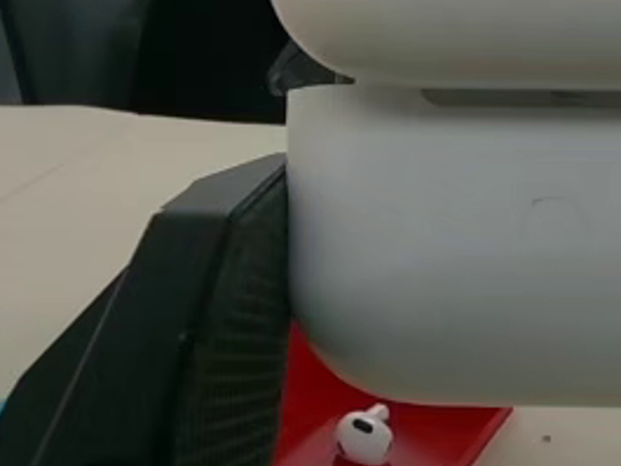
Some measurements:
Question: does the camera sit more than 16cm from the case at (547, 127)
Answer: no

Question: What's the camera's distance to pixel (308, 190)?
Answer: 9.0cm

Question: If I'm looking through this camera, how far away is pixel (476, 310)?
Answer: 8.5cm

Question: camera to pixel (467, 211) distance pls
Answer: 8.4cm

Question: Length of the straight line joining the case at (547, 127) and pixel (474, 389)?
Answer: 2.6cm

